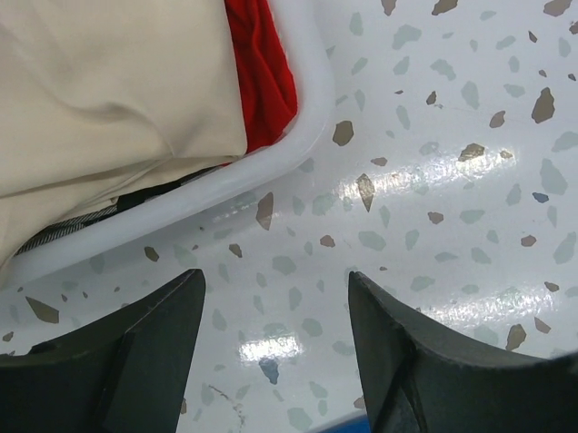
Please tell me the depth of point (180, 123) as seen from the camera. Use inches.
5.4 inches
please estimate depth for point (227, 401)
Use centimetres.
26.4 centimetres
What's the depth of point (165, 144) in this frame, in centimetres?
14.1 centimetres
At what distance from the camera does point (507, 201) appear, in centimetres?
24.5 centimetres
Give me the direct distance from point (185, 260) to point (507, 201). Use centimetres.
23.7 centimetres
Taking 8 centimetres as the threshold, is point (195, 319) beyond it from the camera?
yes
